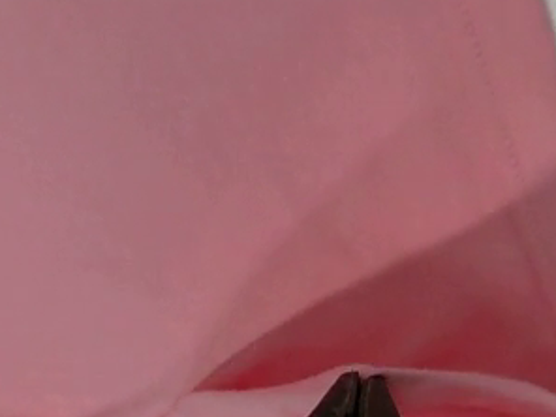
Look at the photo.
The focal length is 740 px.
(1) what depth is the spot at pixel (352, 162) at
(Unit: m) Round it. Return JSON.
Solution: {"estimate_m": 0.20}
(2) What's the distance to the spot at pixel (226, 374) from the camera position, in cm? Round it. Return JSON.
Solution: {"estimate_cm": 26}
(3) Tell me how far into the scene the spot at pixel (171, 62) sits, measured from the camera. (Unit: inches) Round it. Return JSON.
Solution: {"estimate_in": 8}
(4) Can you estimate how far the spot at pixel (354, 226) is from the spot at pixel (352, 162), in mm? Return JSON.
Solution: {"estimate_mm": 19}
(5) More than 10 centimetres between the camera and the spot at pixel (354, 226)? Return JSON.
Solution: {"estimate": true}
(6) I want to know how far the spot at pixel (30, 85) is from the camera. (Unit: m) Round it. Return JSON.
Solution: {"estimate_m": 0.25}
